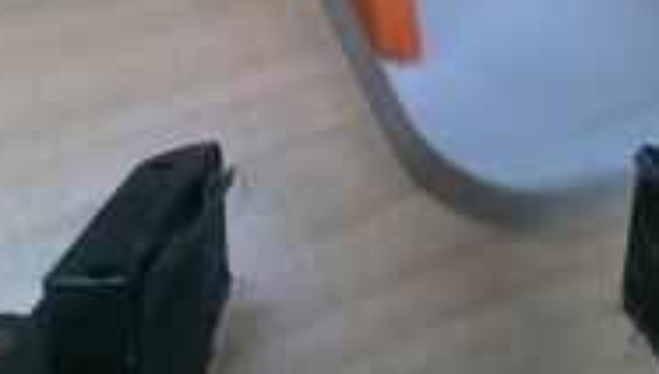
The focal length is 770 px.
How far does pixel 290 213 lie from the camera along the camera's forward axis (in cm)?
12.3

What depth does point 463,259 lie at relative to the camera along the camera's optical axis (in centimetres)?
12.1

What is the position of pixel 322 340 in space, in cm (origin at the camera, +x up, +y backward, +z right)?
(-2.3, -11.4, -0.1)

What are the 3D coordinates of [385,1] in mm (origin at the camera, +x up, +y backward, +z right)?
(28, -117, 9)

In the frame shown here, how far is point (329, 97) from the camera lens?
133mm

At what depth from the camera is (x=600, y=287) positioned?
0.12m

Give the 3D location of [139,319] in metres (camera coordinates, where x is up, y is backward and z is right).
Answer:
(-0.012, -0.069, -0.017)

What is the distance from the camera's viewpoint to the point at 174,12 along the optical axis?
0.14 metres

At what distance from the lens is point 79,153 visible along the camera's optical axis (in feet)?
0.41

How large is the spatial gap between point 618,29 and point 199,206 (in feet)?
0.28

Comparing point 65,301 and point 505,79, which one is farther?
point 505,79

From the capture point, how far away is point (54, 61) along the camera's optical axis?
13.3 cm

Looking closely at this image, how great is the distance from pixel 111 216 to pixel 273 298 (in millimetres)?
43

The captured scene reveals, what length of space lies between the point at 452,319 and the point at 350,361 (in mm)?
17

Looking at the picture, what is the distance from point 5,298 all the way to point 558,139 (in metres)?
0.09

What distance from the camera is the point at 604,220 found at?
126 mm

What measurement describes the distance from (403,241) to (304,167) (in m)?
0.02

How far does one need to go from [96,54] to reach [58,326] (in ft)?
0.26

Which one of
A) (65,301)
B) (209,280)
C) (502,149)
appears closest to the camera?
(65,301)

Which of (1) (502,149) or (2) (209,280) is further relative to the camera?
(1) (502,149)

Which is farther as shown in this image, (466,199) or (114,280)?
(466,199)

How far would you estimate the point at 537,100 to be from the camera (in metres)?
0.12

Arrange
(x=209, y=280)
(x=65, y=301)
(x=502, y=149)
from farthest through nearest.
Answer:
(x=502, y=149) → (x=209, y=280) → (x=65, y=301)
